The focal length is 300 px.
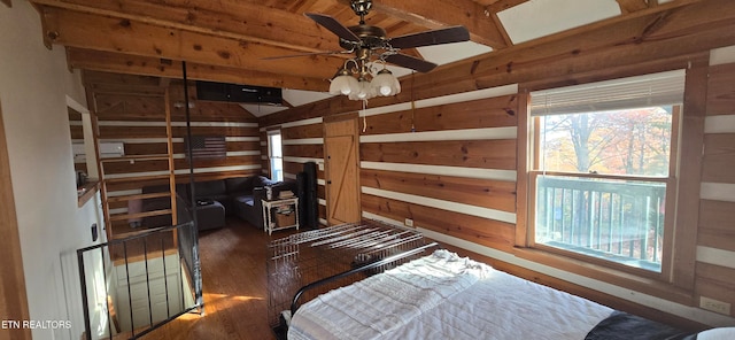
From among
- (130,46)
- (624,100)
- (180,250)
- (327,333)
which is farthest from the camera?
(180,250)

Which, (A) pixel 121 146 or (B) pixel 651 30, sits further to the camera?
(A) pixel 121 146

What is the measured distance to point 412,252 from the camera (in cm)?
287

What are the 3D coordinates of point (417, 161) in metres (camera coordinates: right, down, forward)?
(0.60, -0.10, 3.69)

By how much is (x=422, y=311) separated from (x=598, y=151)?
177cm

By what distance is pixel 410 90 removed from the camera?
3686 mm

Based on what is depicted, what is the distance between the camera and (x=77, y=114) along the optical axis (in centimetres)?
473

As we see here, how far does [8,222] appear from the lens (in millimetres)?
1379

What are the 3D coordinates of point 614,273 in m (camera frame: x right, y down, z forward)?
(1.78, 0.75, 2.19)

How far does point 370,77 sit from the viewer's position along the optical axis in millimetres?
2238

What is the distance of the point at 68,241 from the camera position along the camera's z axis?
2307 millimetres

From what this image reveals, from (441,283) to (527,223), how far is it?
3.38 ft

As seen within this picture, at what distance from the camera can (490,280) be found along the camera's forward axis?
2.33 m

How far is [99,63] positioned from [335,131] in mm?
3002

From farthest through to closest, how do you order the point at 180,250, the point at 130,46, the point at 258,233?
the point at 258,233 → the point at 180,250 → the point at 130,46

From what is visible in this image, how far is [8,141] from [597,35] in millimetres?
3514

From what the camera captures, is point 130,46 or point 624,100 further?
point 130,46

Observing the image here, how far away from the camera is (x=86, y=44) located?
2.37m

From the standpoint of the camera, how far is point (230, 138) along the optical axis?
7.78m

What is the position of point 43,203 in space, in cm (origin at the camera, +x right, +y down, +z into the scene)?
(-194, 20, 182)

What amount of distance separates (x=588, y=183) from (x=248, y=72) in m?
3.84

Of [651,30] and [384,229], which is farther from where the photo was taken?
[384,229]

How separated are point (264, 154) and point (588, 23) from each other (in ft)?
24.0
